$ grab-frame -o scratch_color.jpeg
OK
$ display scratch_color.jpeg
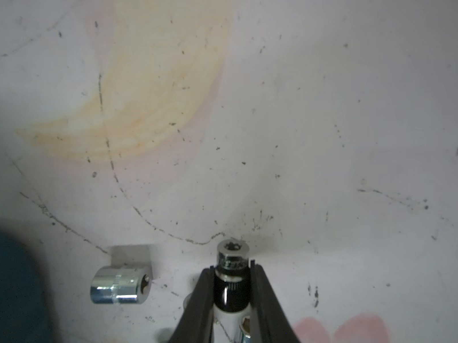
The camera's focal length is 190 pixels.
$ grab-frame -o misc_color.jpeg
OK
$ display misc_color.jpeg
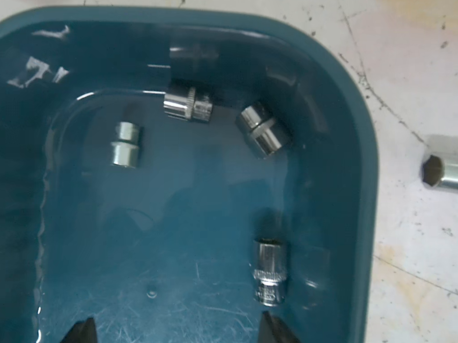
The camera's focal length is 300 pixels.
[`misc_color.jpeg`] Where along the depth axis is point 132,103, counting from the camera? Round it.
17 cm
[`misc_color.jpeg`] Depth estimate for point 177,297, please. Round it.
18 cm
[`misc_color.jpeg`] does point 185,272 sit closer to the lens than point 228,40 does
No
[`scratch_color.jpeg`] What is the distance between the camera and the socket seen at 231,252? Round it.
9 cm
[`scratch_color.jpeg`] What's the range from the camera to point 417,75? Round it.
9 cm
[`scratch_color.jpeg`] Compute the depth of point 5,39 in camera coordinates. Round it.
10 cm
